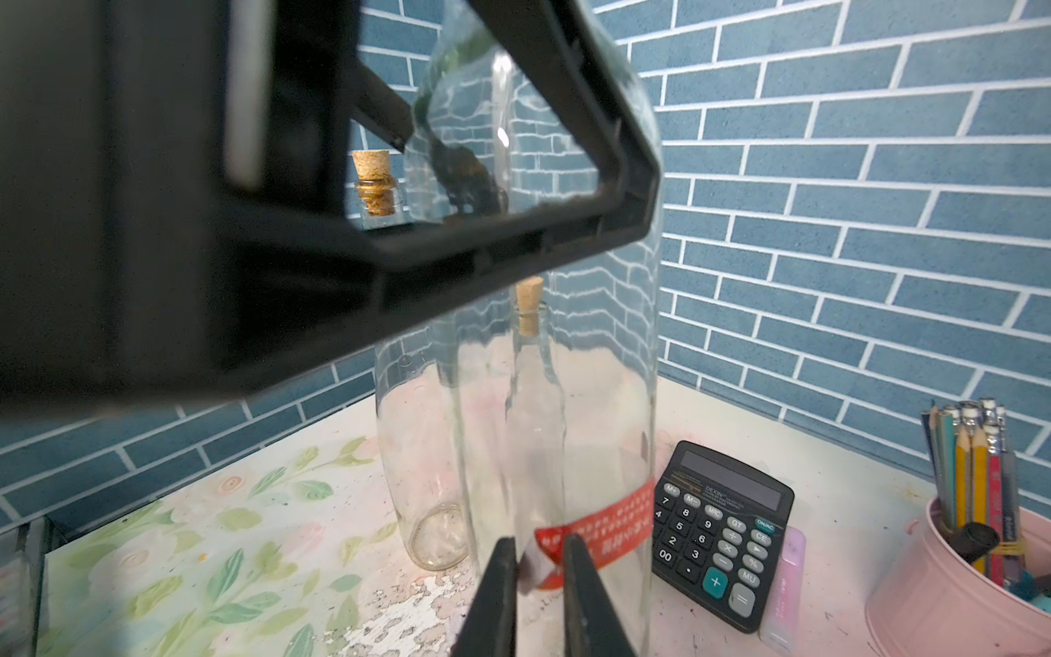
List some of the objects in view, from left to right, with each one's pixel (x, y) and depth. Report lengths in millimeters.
- black calculator: [720, 520], 374 mm
- pink eraser: [778, 630], 304 mm
- yellow pencil: [962, 468], 259 mm

